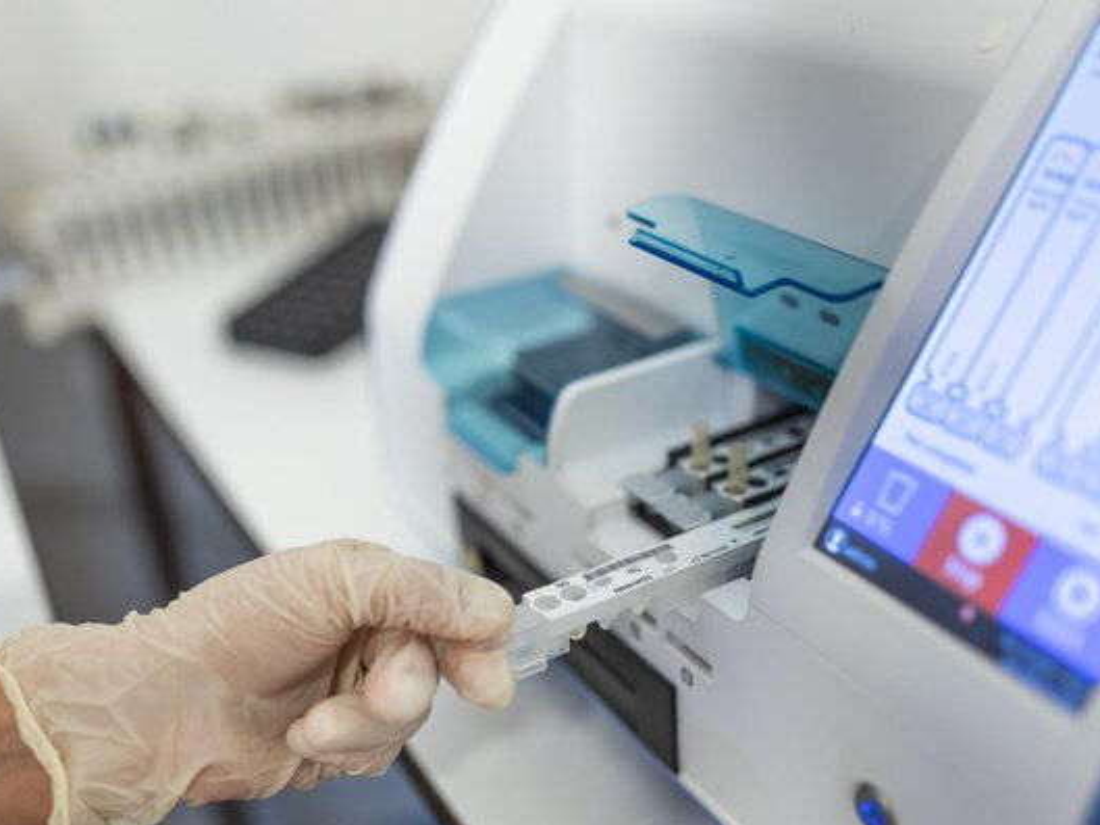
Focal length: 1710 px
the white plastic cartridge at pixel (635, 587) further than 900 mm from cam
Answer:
No
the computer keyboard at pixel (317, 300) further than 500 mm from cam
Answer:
Yes
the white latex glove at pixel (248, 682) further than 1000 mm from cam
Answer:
No
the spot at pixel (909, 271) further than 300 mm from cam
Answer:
Yes
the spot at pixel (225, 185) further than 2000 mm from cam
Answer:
No
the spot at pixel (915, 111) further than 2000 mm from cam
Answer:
No
